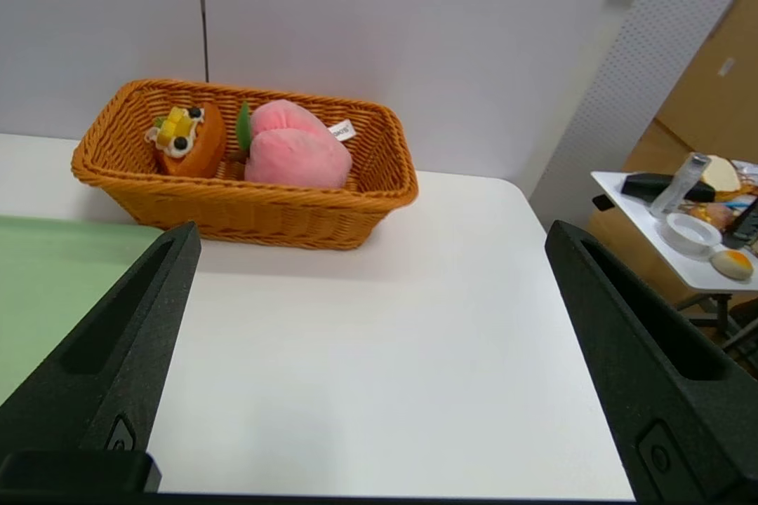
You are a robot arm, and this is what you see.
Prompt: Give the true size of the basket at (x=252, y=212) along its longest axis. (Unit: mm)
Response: 290

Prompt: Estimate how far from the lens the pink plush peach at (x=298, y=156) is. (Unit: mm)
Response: 407

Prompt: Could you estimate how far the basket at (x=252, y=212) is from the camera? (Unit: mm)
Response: 405

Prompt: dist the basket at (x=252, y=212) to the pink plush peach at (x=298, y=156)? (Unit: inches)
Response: 2.5

